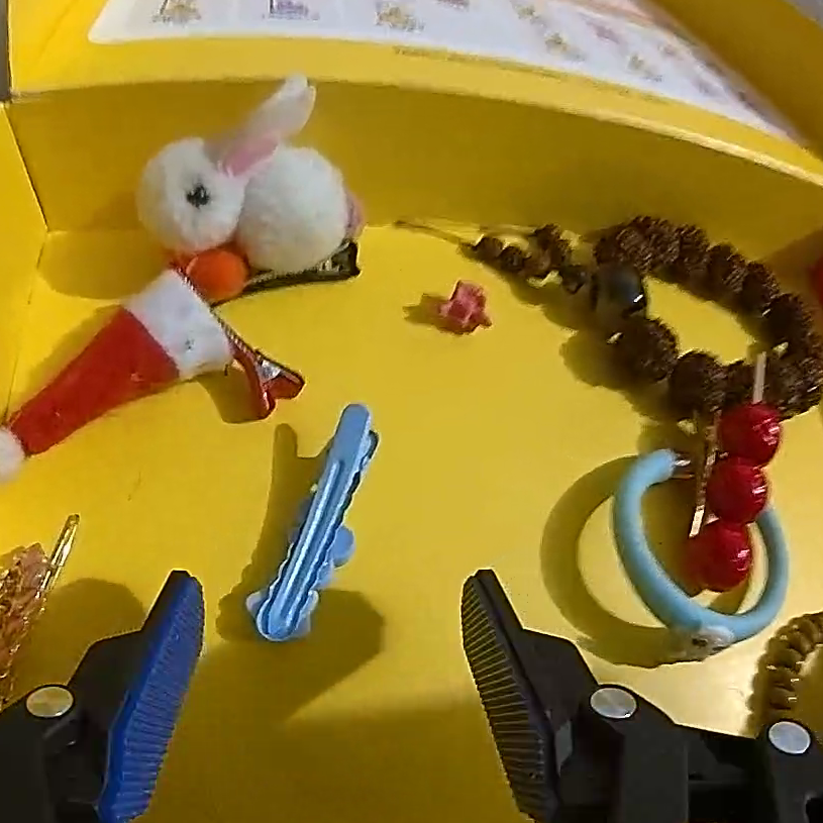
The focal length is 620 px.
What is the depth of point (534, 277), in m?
0.186
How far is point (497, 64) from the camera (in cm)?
16.6
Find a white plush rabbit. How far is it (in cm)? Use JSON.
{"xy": [287, 209], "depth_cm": 15.2}
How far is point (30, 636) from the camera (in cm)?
13.0
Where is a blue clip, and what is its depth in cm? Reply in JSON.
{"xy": [281, 610], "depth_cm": 13.1}
